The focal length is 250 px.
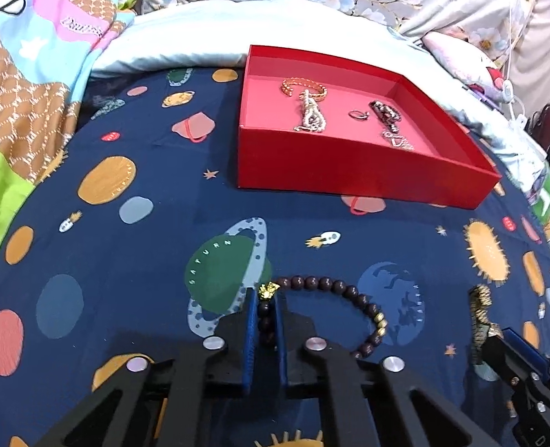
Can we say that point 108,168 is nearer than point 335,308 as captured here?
No

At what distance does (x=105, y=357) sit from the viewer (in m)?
0.093

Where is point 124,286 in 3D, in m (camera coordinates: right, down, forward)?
(-0.084, 0.035, 0.119)

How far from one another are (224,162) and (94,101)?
0.369m

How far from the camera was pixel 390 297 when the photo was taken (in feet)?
0.451

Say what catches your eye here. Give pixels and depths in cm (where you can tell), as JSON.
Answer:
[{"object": "bead bracelet", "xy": [330, 287]}, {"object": "red tray", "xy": [351, 169], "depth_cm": 15.9}]

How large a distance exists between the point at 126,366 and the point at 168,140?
19.2cm

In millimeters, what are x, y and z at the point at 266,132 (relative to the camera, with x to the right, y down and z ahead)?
(-4, -51, 135)

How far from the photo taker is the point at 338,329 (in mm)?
123

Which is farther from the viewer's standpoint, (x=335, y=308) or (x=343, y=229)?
(x=343, y=229)

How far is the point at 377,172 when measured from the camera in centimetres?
16.1

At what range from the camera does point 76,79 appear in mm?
233

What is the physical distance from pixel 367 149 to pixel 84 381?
0.211 m

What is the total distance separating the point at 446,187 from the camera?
0.568 ft

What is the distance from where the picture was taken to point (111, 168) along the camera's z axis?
17.3cm

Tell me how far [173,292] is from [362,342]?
0.347 feet

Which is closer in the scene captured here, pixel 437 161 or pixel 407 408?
pixel 407 408

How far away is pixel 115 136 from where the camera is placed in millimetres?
202
